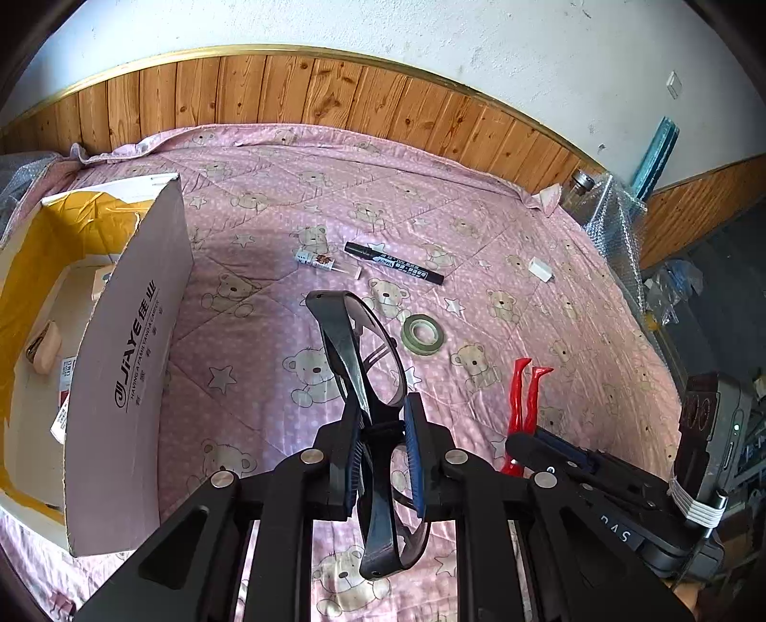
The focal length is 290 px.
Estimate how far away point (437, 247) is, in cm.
42.6
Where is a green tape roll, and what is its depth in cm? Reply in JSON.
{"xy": [422, 334], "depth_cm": 32.0}
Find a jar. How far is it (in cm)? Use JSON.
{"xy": [581, 184], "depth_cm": 57.9}
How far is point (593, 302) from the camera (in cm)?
50.1
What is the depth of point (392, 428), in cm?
11.0
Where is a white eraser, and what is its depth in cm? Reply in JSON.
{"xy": [540, 269], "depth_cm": 46.5}
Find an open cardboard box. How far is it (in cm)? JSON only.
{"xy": [129, 335], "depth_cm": 14.8}
